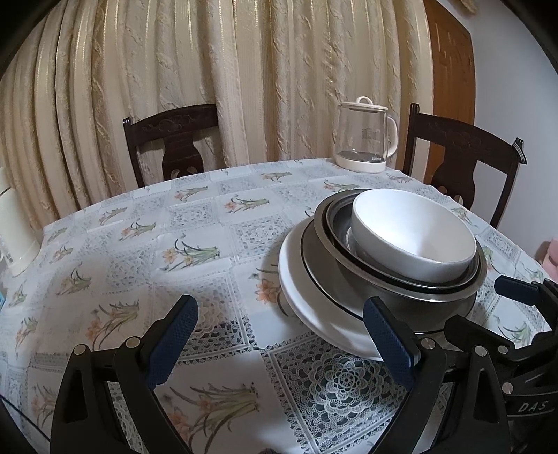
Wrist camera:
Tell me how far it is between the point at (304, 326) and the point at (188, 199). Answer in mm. They're about 346 millimeters apart.
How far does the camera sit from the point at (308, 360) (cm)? It's about 14.5 centimeters away.
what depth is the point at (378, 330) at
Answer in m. Estimated at 0.087 meters.
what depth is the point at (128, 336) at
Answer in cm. Depth: 15.3 centimeters.
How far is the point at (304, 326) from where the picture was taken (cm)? It's roughly 17.2 centimeters from the lens.
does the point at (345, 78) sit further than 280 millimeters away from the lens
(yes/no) Yes
